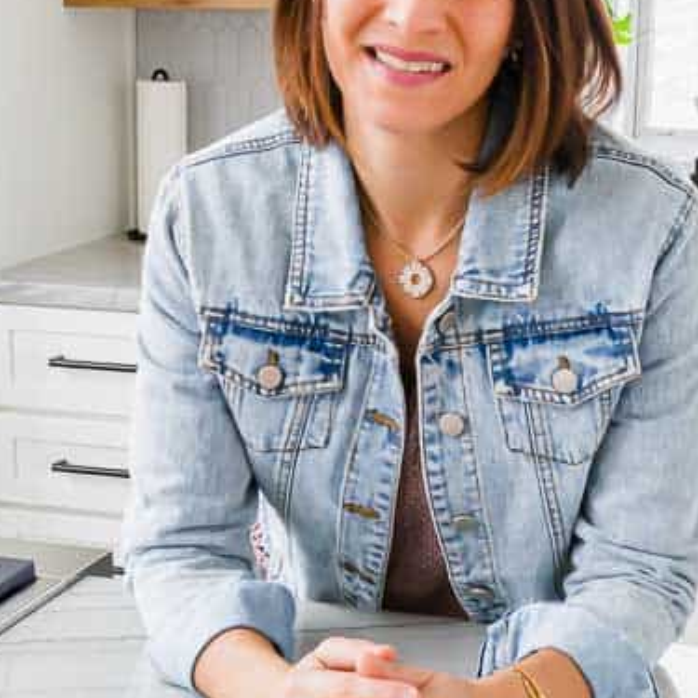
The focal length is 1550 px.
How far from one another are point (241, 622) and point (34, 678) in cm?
17

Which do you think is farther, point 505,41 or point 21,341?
point 21,341

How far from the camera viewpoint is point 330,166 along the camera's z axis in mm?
1438

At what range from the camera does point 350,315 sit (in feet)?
4.56

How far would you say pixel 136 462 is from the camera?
1.42m

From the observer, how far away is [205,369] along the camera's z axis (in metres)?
1.39

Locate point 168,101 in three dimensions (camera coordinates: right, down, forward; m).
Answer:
(-0.39, -0.54, 3.35)

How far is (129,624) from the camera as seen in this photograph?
135cm

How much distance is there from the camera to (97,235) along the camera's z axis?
3.42 m

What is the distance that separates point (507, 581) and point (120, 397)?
1.59 metres

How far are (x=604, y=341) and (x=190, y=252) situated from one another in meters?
0.38

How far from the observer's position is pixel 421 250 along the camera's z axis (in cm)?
146

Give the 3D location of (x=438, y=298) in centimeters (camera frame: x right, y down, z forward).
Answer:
(8, -5, 144)

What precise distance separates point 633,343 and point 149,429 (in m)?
0.44

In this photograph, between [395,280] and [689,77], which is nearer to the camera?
[395,280]

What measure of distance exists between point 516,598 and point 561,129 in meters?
0.44

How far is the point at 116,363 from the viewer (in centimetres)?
289

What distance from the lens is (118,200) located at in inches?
138

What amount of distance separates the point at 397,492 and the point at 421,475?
0.09 ft

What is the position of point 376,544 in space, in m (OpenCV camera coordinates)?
(0.03, 0.18, 1.44)

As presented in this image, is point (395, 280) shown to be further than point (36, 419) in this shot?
No
